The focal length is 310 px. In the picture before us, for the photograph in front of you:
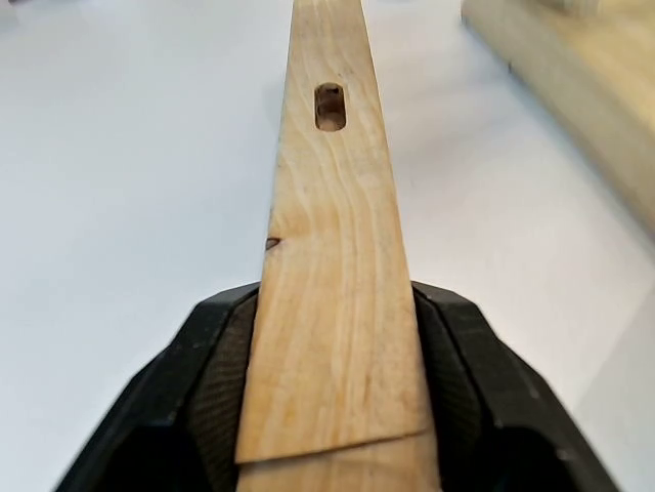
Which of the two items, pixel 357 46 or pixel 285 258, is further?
pixel 357 46

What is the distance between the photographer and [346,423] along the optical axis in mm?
64

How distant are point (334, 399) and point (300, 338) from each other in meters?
0.016

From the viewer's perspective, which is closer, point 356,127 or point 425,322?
point 425,322

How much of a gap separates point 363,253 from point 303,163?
1.59 inches

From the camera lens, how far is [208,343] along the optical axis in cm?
6.2

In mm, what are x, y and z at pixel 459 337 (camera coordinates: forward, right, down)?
(62, 25, 14)

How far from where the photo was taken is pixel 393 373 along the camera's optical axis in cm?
6.9

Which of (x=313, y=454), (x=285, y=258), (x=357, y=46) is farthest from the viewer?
(x=357, y=46)

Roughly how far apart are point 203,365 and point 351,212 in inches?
2.27

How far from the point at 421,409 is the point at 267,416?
0.032 metres

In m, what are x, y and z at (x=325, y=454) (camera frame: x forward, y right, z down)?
(0.062, -0.001, 0.038)

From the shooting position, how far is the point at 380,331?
0.241 ft

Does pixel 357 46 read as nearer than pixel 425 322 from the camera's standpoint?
No

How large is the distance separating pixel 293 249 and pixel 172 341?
38 millimetres

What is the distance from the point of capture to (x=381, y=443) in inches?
2.46

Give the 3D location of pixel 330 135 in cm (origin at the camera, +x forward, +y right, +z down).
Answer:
(10.9, -0.1, -4.6)

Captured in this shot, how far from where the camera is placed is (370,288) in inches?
3.14

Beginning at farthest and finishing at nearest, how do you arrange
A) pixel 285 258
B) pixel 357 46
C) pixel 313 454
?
pixel 357 46, pixel 285 258, pixel 313 454

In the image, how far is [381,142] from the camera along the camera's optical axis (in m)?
0.106

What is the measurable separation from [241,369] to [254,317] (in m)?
0.014

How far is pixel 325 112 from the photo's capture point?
122mm

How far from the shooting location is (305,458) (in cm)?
6.2
